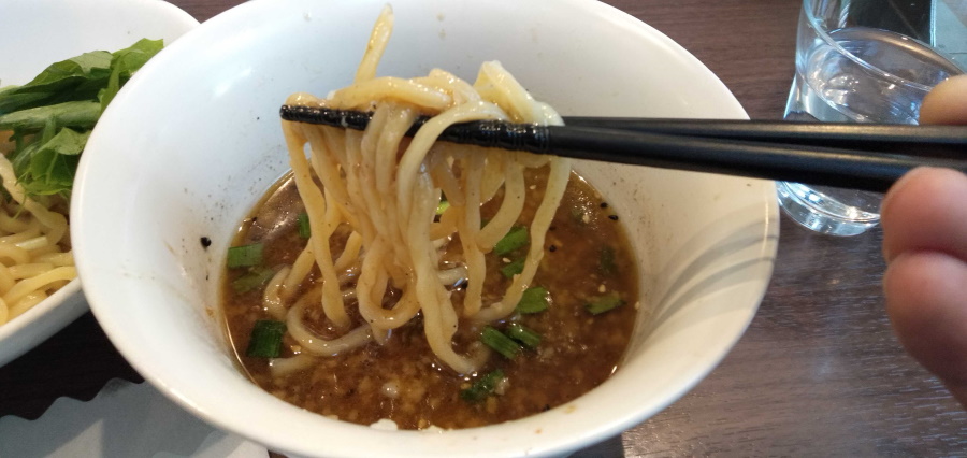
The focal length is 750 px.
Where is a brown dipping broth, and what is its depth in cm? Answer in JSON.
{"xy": [409, 353], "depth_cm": 18.6}
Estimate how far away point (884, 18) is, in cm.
25.4
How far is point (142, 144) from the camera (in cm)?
17.0
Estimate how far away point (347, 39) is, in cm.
20.8
